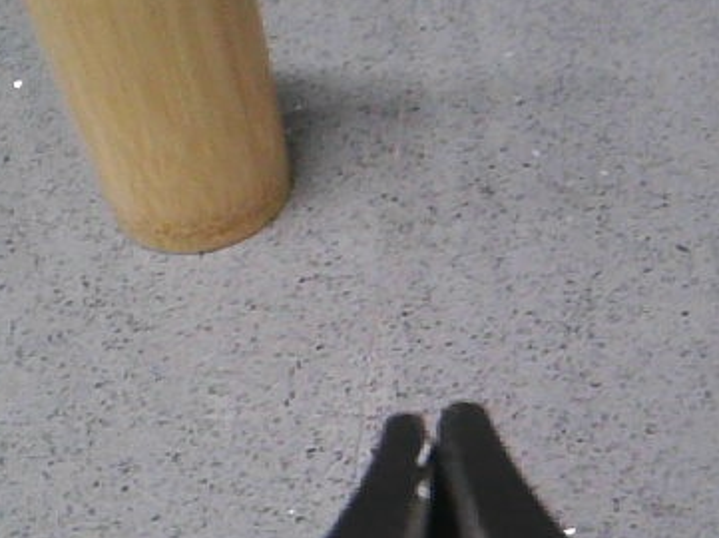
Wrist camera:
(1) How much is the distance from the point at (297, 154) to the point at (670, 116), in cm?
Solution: 17.3 cm
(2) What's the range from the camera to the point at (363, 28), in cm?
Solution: 50.5 cm
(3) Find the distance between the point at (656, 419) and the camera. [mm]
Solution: 342 mm
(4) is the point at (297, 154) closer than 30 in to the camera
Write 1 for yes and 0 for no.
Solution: 1
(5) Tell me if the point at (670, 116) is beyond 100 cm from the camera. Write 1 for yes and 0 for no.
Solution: 0
